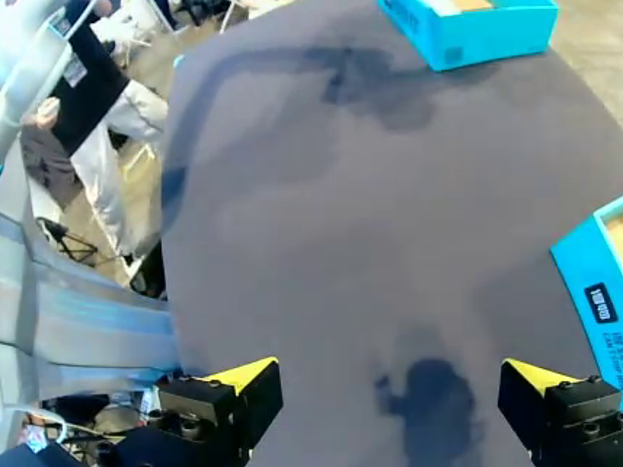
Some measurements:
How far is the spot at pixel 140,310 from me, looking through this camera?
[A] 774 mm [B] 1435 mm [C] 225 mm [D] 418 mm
A
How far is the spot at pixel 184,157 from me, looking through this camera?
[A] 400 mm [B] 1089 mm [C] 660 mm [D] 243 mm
C
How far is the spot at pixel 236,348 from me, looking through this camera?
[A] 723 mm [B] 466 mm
B
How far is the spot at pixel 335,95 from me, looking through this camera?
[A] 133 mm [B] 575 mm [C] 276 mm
B
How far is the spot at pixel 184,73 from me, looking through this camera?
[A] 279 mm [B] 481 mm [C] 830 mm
C
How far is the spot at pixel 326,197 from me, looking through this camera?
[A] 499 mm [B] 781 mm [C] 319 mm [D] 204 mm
A
